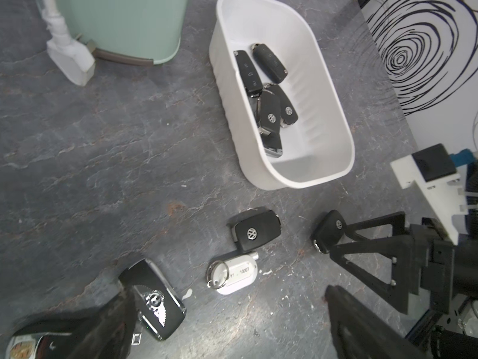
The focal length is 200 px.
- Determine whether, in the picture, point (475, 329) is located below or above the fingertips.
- Below
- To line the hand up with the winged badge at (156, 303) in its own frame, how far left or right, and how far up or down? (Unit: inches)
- 2.5 in left and 3.1 in down
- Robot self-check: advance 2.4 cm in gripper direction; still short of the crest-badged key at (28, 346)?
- Nope
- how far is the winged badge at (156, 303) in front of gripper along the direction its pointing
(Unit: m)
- Roughly 0.048 m
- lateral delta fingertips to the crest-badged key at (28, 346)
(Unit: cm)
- 14.1 cm left
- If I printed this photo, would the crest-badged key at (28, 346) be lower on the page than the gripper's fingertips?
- Yep
